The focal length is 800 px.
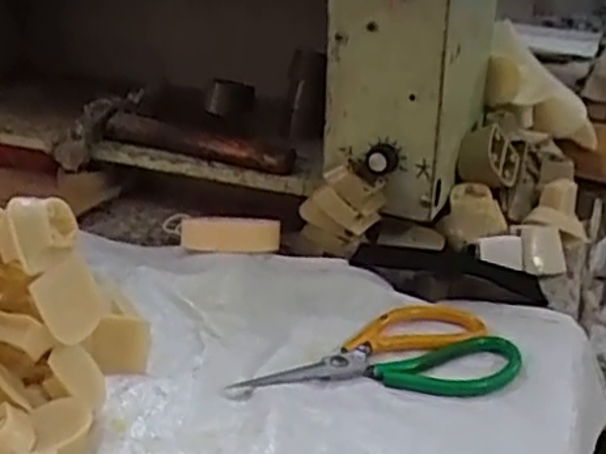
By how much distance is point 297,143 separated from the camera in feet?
2.721

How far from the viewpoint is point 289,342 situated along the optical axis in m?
0.553

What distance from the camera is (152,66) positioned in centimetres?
102.5

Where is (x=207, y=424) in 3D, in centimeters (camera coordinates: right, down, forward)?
(-5.7, 11.7, 47.6)

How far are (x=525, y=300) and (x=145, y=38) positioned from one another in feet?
1.871

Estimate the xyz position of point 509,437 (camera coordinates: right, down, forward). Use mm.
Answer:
(123, 125, 480)

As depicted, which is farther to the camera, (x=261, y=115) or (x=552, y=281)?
(x=261, y=115)

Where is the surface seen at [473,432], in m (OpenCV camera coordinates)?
(0.101, 0.122, 0.481)

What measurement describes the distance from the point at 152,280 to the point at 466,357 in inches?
9.52

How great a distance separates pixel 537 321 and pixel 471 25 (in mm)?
283

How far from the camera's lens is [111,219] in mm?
770

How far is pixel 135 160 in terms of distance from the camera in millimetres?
788

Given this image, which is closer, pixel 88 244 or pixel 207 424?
pixel 207 424

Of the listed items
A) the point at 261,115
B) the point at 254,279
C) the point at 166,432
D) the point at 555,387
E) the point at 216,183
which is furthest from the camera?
the point at 261,115

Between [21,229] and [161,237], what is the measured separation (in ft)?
0.976

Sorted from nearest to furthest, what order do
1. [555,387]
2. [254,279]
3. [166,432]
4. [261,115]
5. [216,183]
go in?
[166,432]
[555,387]
[254,279]
[216,183]
[261,115]

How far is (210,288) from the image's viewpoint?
0.610m

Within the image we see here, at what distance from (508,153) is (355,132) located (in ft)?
0.538

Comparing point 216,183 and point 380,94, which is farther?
point 216,183

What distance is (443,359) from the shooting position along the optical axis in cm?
55.4

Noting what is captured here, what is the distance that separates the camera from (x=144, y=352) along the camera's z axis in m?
0.526

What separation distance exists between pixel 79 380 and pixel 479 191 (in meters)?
0.407

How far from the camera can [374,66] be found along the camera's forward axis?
64.2 cm
